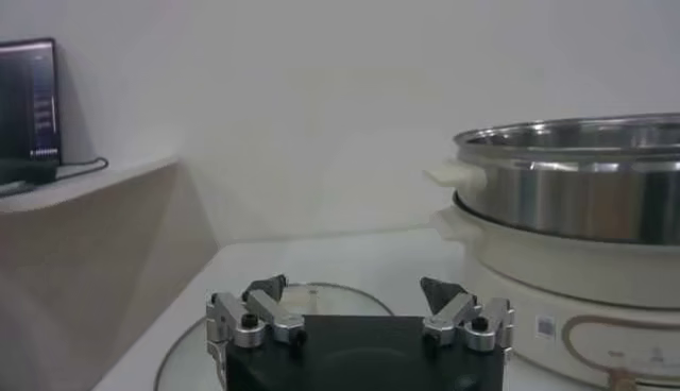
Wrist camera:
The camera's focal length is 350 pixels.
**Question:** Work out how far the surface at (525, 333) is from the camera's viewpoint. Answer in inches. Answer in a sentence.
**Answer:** The surface at (525, 333) is at a depth of 13.6 in.

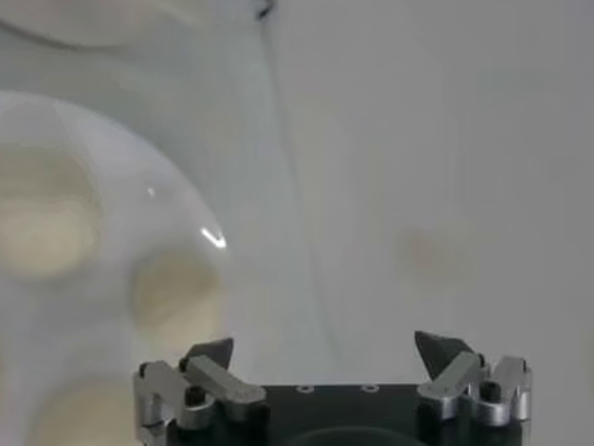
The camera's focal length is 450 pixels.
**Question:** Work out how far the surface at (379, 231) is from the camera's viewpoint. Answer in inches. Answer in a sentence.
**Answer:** The surface at (379, 231) is at a depth of 21.6 in.

